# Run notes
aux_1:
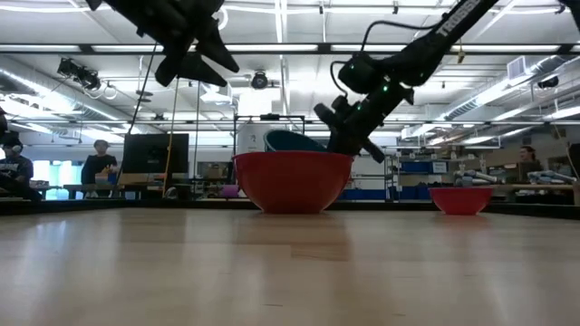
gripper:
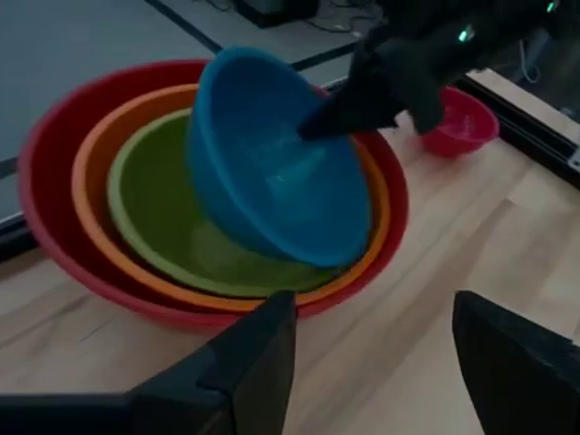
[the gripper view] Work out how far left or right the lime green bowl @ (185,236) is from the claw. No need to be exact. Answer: Left 14 cm.
